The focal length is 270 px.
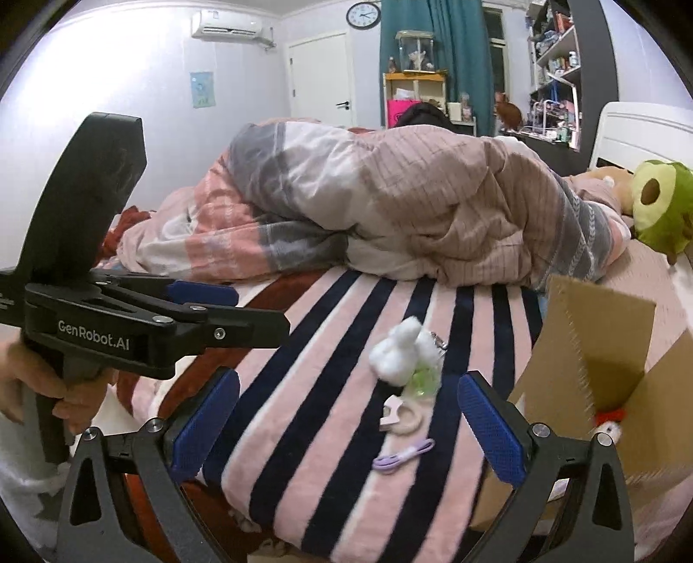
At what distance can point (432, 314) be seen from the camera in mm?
390

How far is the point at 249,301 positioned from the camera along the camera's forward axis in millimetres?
430

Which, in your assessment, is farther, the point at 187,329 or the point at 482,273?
the point at 482,273

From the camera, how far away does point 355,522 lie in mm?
174

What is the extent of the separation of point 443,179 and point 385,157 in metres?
0.097

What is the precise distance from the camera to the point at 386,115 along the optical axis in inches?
88.93

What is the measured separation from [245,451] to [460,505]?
221mm

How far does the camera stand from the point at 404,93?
6.694ft

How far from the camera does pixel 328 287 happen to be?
464 millimetres

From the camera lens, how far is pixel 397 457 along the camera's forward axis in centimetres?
21.6

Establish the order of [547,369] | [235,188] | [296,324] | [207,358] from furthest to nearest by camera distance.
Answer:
[235,188]
[296,324]
[207,358]
[547,369]

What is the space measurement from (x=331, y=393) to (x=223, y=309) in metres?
0.218

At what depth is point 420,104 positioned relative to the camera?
61.63 inches

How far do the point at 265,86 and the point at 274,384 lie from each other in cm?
344.3

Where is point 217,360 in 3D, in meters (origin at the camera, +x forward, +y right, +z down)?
(0.327, -0.175, 0.088)

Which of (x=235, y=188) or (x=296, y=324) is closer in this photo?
(x=296, y=324)

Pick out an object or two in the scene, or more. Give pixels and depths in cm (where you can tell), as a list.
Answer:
- plush (403, 351): 27.4 cm
- jar (422, 381): 27.8 cm
- hair tie (403, 455)
- red-bowed toy (609, 422)

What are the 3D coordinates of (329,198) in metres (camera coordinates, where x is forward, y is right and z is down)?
(0.416, -0.026, -0.159)
